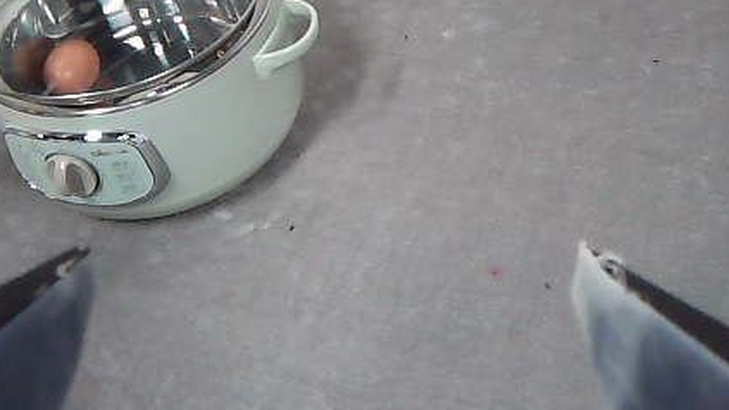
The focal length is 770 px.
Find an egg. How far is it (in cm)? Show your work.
Location: (73, 64)
Edges: (43, 68), (99, 63)
Span in pixels = √((99 − 43)² + (68 − 63)²) = 56 px
Actual span ≈ 4.4 cm
Distance = focal length × actual span ÷ span in pixels = 770 × 4.4 ÷ 56 = 60.5 cm
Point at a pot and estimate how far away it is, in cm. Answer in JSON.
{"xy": [199, 147], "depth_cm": 55.7}
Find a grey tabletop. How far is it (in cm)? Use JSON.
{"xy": [560, 86], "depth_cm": 66.0}
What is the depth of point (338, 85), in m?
0.70
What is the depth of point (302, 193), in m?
0.62
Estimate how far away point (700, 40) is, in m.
0.68
